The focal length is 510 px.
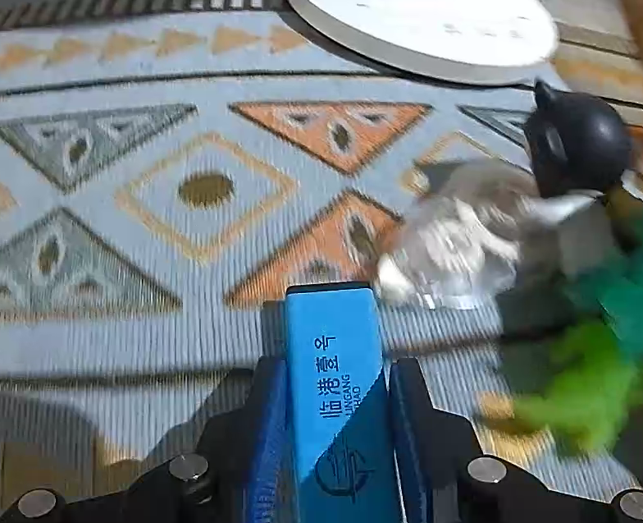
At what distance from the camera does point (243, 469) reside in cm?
7.8

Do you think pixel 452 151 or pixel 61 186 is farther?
pixel 452 151

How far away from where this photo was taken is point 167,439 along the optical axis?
0.12 m

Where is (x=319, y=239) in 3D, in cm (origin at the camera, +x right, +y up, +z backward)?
(-0.1, 0.7, -15.9)

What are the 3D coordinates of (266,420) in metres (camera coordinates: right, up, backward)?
(-0.011, -0.031, -0.093)

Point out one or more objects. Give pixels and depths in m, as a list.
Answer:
- blue box [340, 418]: 0.112 m
- patterned mat [11, 204]: 0.149 m

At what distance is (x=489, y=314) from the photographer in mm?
152

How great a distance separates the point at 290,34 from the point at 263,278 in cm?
13.7

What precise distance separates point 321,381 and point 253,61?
0.15 m

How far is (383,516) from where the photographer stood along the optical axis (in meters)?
0.10

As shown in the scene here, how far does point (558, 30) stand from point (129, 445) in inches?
12.99

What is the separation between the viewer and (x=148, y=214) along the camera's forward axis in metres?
0.15

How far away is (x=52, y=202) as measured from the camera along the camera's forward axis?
152mm

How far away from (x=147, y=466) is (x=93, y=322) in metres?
0.04

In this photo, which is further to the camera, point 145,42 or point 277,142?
point 145,42

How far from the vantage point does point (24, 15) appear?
0.21 meters

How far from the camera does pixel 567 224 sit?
14.9 centimetres

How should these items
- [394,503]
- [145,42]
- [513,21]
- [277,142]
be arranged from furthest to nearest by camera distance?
[513,21] → [145,42] → [277,142] → [394,503]
